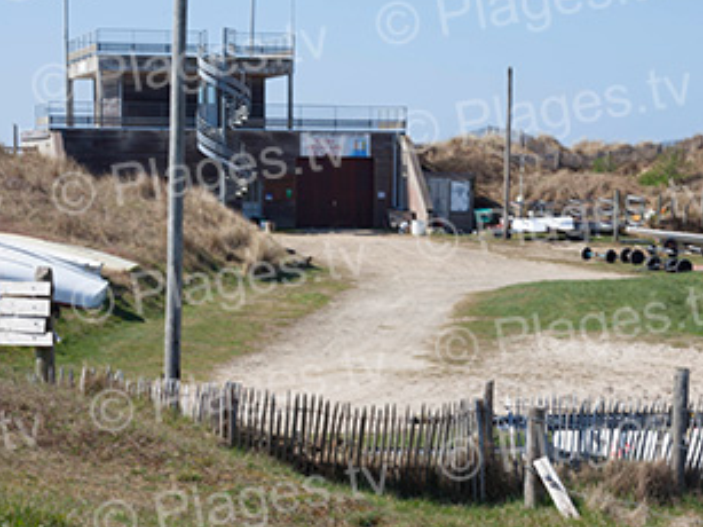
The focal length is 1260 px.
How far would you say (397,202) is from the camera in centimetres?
5707

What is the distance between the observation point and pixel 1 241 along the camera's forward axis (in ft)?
92.5

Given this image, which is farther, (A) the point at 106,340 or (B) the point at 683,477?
(A) the point at 106,340

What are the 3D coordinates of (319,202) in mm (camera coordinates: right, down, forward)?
(-1443, -2773, 57628)

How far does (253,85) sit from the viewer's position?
58459mm

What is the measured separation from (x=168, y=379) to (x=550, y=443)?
4.57 metres

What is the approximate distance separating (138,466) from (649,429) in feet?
17.8

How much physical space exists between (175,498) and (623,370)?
43.6 ft

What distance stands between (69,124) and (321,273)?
69.5 ft

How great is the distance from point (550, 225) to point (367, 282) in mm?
21089

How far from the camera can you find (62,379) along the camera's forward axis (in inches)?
576

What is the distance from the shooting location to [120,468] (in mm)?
11097

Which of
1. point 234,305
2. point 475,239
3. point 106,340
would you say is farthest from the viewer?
point 475,239

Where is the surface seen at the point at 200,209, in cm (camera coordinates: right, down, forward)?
(-459, -165, 3889)

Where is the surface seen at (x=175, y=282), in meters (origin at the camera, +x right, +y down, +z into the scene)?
(-2.12, 0.23, 15.49)

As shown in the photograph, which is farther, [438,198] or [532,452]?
[438,198]

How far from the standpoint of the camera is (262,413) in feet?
43.0

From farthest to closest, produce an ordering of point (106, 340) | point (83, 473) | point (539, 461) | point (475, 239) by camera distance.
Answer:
point (475, 239) → point (106, 340) → point (539, 461) → point (83, 473)

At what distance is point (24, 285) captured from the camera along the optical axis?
15312mm

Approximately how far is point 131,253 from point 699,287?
46.1ft

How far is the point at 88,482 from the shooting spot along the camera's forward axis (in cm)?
1031

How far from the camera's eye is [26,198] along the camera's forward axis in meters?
35.6

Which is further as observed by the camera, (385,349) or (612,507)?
(385,349)
